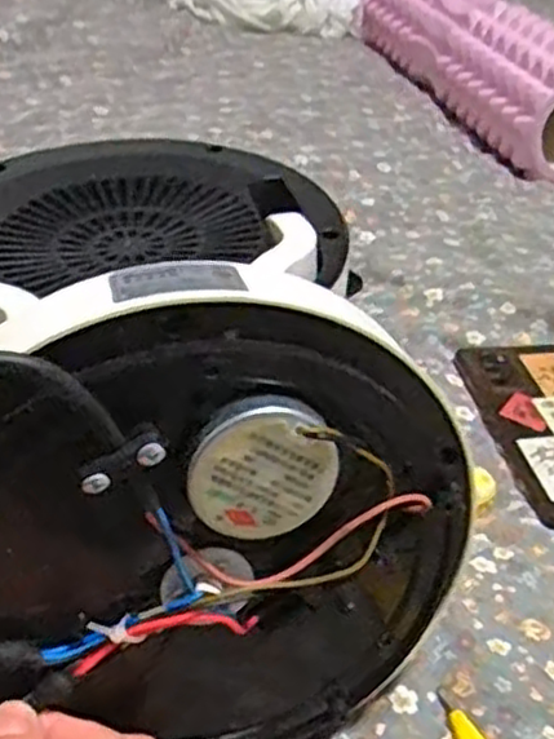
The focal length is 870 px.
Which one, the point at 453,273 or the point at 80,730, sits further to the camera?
the point at 453,273

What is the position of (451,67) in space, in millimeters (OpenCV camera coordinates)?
(190, -325, 964)

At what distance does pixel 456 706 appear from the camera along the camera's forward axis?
35.8cm

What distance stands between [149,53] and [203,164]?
1.944ft

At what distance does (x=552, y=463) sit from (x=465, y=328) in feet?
0.459

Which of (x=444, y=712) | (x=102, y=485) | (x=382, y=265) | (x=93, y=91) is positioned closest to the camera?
(x=102, y=485)

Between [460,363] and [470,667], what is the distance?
0.249 metres

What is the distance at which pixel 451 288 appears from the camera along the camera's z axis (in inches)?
24.82

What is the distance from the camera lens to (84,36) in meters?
0.972

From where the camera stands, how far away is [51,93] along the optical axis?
886mm

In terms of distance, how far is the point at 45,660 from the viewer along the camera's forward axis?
288 millimetres

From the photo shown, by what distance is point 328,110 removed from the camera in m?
0.923

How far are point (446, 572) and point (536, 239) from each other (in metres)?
0.433

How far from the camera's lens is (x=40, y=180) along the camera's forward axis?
458mm

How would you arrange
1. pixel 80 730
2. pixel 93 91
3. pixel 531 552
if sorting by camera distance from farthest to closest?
pixel 93 91 > pixel 531 552 > pixel 80 730

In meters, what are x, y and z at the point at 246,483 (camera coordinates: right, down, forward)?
(-0.010, 0.036, 0.273)

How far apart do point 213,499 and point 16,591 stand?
0.244 feet

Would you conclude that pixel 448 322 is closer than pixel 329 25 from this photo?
Yes

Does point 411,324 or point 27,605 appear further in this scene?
point 411,324

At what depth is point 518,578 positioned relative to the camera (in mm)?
407

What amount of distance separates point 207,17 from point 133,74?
23.1 cm

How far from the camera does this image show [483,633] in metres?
0.375

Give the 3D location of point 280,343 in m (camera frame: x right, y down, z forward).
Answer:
(0.001, -0.008, 0.271)
